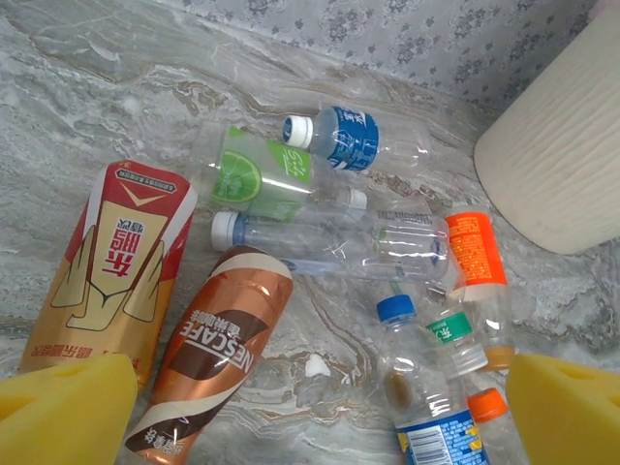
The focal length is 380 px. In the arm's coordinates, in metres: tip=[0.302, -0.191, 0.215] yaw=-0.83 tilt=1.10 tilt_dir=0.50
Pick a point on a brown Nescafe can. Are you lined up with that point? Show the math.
Brown Nescafe can: at (213, 354)
Where the gripper would land if lowered straight down: (199, 441)
Error right in the image ≈ -0.004 m
Error up in the image ≈ 0.043 m
Image right, in the arm's axes = (cos(yaw), sin(yaw)) = (cos(-0.83), sin(-0.83)) = (0.675, -0.738)
Image up, in the arm's axes = (-sin(yaw), cos(yaw)) = (0.738, 0.675)
Move = error right · image right + error up · image up = -0.004 · (0.675, -0.738) + 0.043 · (0.738, 0.675) = (0.029, 0.032) m
Target = tip + move = (0.302, -0.191) + (0.029, 0.032) = (0.331, -0.159) m
Length of the move = √(0.029² + 0.032²) = 0.043 m
Lined up (within 0.02 m)? 0.043 ≥ 0.02, so no
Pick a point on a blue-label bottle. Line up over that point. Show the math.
Blue-label bottle: at (354, 139)
Where the gripper would land if lowered straight down: (199, 441)
Error right in the image ≈ 0.099 m
Error up in the image ≈ 0.262 m
Image right, in the arm's axes = (cos(yaw), sin(yaw)) = (cos(-0.83), sin(-0.83)) = (0.675, -0.738)
Image up, in the arm's axes = (-sin(yaw), cos(yaw)) = (0.738, 0.675)
Move = error right · image right + error up · image up = 0.099 · (0.675, -0.738) + 0.262 · (0.738, 0.675) = (0.260, 0.104) m
Target = tip + move = (0.302, -0.191) + (0.260, 0.104) = (0.562, -0.087) m
Length of the move = √(0.260² + 0.104²) = 0.280 m
Already lined up (within 0.02 m)? 0.280 ≥ 0.02, so no
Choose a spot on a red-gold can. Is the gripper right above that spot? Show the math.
Red-gold can: at (111, 266)
Where the gripper would land if lowered straight down: (199, 441)
Error right in the image ≈ -0.069 m
Error up in the image ≈ 0.081 m
Image right, in the arm's axes = (cos(yaw), sin(yaw)) = (cos(-0.83), sin(-0.83)) = (0.675, -0.738)
Image up, in the arm's axes = (-sin(yaw), cos(yaw)) = (0.738, 0.675)
Move = error right · image right + error up · image up = -0.069 · (0.675, -0.738) + 0.081 · (0.738, 0.675) = (0.013, 0.106) m
Target = tip + move = (0.302, -0.191) + (0.013, 0.106) = (0.315, -0.085) m
Length of the move = √(0.013² + 0.106²) = 0.107 m
Lined up (within 0.02 m)? 0.107 ≥ 0.02, so no
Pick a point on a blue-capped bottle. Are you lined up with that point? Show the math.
Blue-capped bottle: at (417, 378)
Where the gripper would land if lowered straight down: (199, 441)
Error right in the image ≈ 0.154 m
Error up in the image ≈ 0.049 m
Image right, in the arm's axes = (cos(yaw), sin(yaw)) = (cos(-0.83), sin(-0.83)) = (0.675, -0.738)
Image up, in the arm's axes = (-sin(yaw), cos(yaw)) = (0.738, 0.675)
Move = error right · image right + error up · image up = 0.154 · (0.675, -0.738) + 0.049 · (0.738, 0.675) = (0.140, -0.081) m
Target = tip + move = (0.302, -0.191) + (0.140, -0.081) = (0.442, -0.272) m
Length of the move = √(0.140² + (-0.081)²) = 0.162 m
Lined up (within 0.02 m)? 0.162 ≥ 0.02, so no
